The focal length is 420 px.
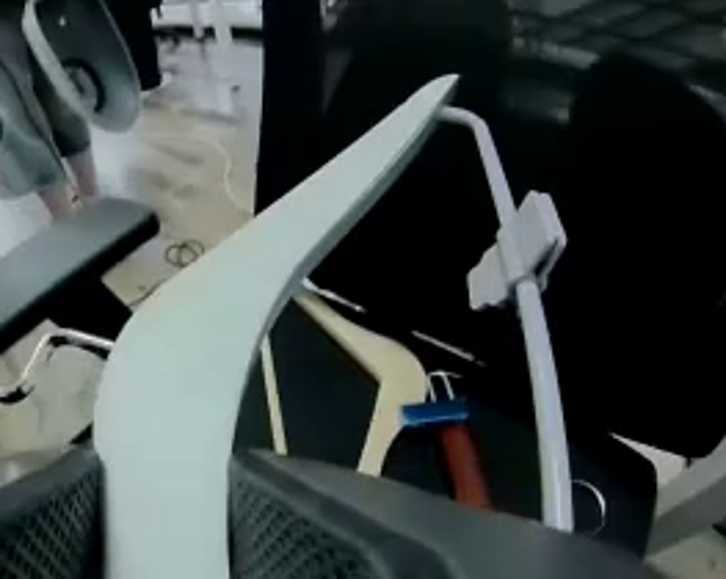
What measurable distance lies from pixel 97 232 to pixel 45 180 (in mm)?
911

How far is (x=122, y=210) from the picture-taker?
0.332 m

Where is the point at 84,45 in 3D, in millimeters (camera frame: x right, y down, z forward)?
(-673, -660, 816)

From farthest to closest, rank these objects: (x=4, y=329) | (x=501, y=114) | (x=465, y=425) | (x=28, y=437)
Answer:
(x=28, y=437) → (x=465, y=425) → (x=501, y=114) → (x=4, y=329)

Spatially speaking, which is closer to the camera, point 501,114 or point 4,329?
point 4,329

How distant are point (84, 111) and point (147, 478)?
120.1cm

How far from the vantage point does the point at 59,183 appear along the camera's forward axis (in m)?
0.971

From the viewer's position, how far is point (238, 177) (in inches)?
58.99

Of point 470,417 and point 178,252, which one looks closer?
point 470,417

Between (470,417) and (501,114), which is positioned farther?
(470,417)

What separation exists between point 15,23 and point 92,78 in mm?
274

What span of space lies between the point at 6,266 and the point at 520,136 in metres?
0.439

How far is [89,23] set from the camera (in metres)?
0.797

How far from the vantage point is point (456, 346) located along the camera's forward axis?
18.89 inches

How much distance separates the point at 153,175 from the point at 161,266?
559 millimetres

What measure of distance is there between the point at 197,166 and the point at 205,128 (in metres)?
0.345

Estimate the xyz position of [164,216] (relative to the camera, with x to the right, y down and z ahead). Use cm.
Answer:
(-67.1, -25.5, 133.0)

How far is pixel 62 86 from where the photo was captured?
0.802 meters

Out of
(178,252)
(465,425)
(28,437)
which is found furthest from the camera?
(178,252)

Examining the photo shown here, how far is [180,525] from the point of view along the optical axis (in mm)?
100

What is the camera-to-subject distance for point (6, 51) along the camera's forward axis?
0.639m

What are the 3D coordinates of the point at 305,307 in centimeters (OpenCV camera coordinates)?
(-6.5, 2.1, 49.7)

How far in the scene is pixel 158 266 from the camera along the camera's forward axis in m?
1.170
